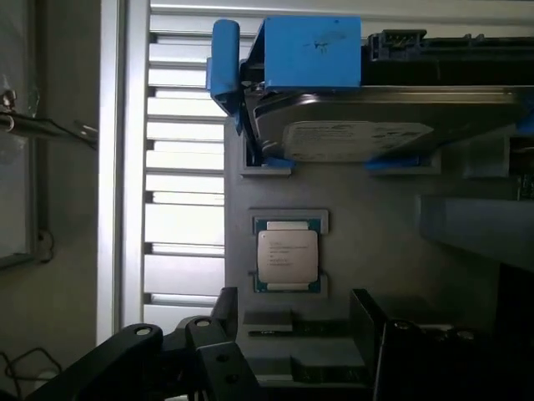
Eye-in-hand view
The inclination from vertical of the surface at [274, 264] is 88°.
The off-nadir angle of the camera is 4°.
